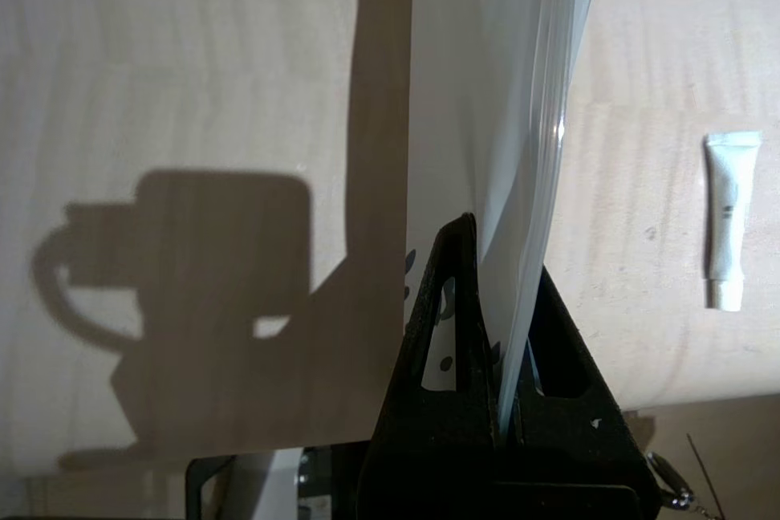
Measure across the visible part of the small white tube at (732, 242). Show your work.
Actual size: about 7.5 cm
Endpoints: (732, 132), (732, 311)
Size in pixels = 311 - 132 = 179 px
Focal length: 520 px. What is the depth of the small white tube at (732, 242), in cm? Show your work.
Distance = focal length * actual size / size in pixels = 520 * 7.5 / 179 = 21.8 cm
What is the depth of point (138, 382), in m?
0.156
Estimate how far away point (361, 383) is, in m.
0.178
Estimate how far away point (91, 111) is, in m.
0.149
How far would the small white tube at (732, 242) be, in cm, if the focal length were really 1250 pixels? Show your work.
Distance = focal length * actual size / size in pixels = 1250 * 7.5 / 179 = 52.4 cm
